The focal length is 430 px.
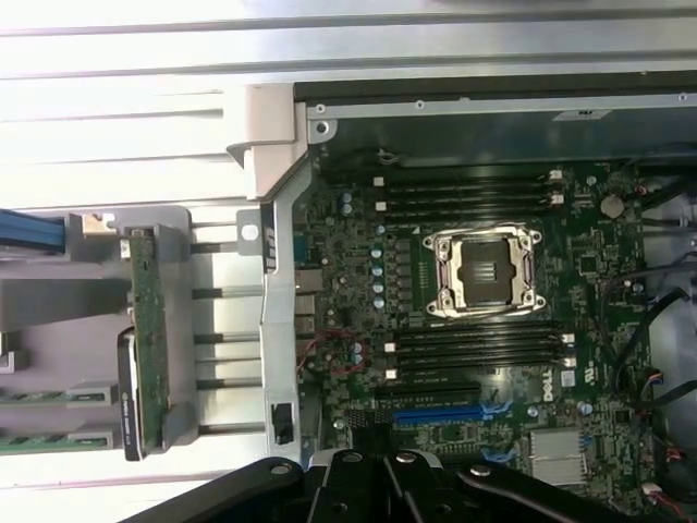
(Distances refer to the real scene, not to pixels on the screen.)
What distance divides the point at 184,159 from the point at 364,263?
185 mm

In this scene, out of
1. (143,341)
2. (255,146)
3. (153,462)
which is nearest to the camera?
(255,146)

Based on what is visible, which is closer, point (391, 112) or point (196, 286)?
point (391, 112)

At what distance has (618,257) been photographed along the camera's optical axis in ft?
1.21

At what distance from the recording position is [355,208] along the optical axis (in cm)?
36.2

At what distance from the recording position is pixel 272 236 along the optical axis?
0.23 metres

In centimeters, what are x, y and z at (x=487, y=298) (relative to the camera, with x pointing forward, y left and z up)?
(36.1, -11.8, -2.7)

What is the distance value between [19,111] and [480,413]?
47.9cm

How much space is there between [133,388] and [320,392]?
13.9 cm

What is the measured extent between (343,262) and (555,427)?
0.23 meters

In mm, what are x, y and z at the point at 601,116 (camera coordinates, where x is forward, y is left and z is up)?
(236, -142, 84)

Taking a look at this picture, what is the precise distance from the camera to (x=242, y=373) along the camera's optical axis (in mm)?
376

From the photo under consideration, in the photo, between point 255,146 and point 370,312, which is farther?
point 370,312

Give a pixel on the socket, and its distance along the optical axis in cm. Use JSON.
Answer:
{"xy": [481, 272], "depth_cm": 36.1}

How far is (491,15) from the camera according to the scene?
38.6cm

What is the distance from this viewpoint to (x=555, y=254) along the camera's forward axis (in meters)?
0.37

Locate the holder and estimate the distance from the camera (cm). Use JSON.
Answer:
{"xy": [65, 316], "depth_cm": 29.5}

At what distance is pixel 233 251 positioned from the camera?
37.9 cm

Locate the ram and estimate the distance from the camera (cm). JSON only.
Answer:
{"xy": [38, 399], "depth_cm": 35.1}

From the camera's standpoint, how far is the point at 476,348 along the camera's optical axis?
14.21 inches
